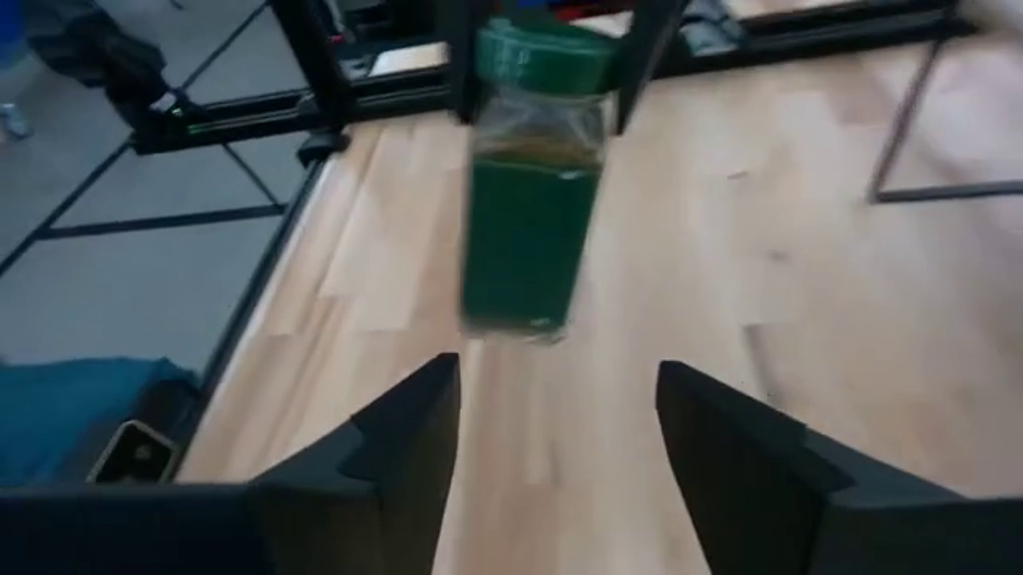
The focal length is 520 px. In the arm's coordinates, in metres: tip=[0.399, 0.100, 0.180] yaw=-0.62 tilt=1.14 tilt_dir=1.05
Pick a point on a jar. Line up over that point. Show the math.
Jar: pixel (533, 208)
Where the gripper would land: below the image
Error right in the image: about -0.006 m
Error up in the image: about 0.071 m
Image right, in the arm's axes = (cos(yaw), sin(yaw)) = (cos(-0.62), sin(-0.62)) = (0.814, -0.581)
Image up, in the arm's axes = (-sin(yaw), cos(yaw)) = (0.581, 0.814)
Move = error right * image right + error up * image up = -0.006 * (0.814, -0.581) + 0.071 * (0.581, 0.814) = (0.036, 0.061) m
New position = tip + move = (0.399, 0.100) + (0.036, 0.061) = (0.435, 0.161) m
Distance to move = sqrt(0.036^2 + 0.061^2) = 0.071 m
Lined up before moving (within 0.02 m)? 0.071 >= 0.02, so no
